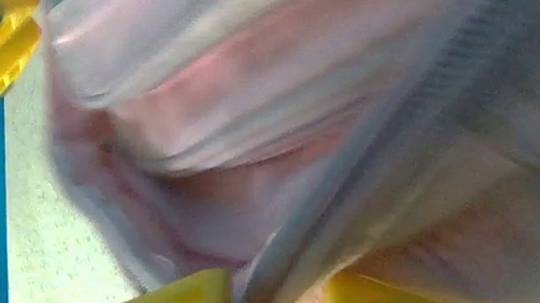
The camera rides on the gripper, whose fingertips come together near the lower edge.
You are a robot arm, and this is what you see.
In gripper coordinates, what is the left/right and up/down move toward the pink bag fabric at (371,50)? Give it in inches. 0.9 inches right / 1.1 inches up
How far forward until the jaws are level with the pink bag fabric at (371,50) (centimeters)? 5.1 centimeters
